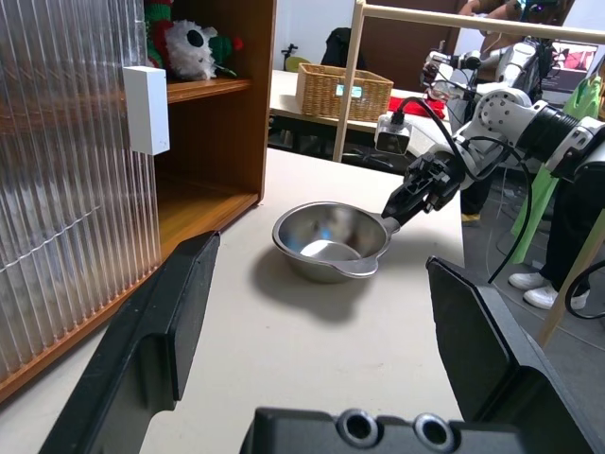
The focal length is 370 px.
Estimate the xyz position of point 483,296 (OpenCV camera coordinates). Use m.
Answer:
(0.040, 0.015, 0.082)

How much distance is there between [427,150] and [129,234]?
34.0cm

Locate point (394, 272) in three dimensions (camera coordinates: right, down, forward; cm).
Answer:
(10.1, 4.9, 40.8)

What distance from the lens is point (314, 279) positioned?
379mm

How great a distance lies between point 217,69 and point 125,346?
1.316 feet

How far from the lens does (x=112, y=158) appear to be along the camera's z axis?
248 mm

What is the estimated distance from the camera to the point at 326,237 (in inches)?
17.60

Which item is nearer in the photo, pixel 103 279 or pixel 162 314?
pixel 162 314

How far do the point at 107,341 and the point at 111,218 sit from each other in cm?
22.3

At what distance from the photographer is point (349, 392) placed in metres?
0.27

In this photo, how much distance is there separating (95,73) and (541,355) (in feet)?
0.82

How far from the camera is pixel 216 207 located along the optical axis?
1.508ft

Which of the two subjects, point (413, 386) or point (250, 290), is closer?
point (413, 386)

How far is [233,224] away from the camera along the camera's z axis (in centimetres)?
46.8

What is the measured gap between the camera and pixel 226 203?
46.9 cm

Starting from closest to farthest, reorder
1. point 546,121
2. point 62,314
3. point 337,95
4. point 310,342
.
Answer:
point 62,314 < point 310,342 < point 546,121 < point 337,95

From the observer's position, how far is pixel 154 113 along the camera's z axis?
0.806ft

